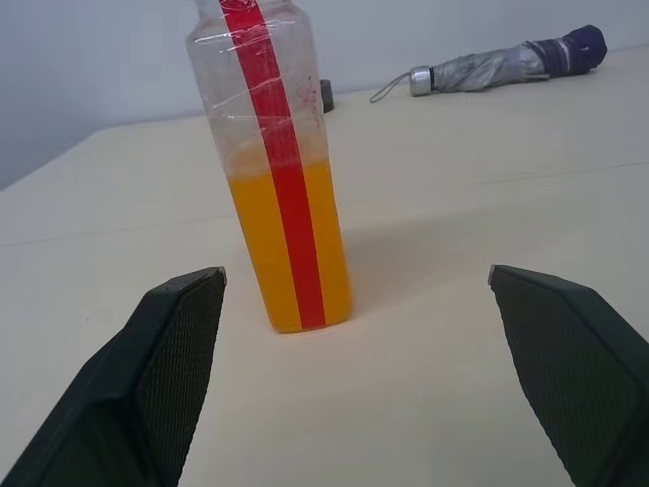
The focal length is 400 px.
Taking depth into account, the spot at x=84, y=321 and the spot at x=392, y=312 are 16.9 centimeters apart.
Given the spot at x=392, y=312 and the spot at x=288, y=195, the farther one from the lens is the spot at x=392, y=312.
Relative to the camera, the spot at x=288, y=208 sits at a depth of 16.5 centimeters.
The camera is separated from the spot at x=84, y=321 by 22.0 centimeters.
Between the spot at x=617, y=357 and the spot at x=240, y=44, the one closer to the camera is the spot at x=617, y=357.
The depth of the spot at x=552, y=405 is 7.6 centimeters.
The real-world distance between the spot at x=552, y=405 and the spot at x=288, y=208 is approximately 11.6 centimeters.
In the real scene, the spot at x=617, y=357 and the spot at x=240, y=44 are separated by 13.9 centimeters, point to point.
